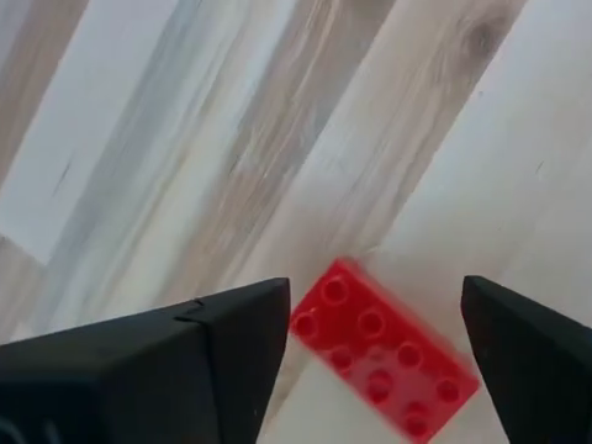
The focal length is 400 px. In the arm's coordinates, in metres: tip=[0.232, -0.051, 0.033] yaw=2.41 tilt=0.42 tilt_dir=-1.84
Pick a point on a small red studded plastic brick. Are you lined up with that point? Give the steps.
Small red studded plastic brick: at (384, 365)
Spot straight below the gripper: (388, 278)
Gap right in the image ≈ 0.000 m
Gap up in the image ≈ -0.027 m
Image right, in the arm's axes = (cos(yaw), sin(yaw)) = (cos(2.41), sin(2.41)) = (-0.744, 0.668)
Image up, in the arm's axes = (-sin(yaw), cos(yaw)) = (-0.668, -0.744)
Move = gap right * image right + gap up * image up = 0.000 * (-0.744, 0.668) + (-0.027) * (-0.668, -0.744) = (0.018, 0.020) m
Target = tip + move = (0.232, -0.051) + (0.018, 0.020) = (0.250, -0.031) m
Length of the move = sqrt(0.018^2 + 0.020^2) = 0.027 m
Lined up (within 0.02 m)? 0.027 >= 0.02, so no
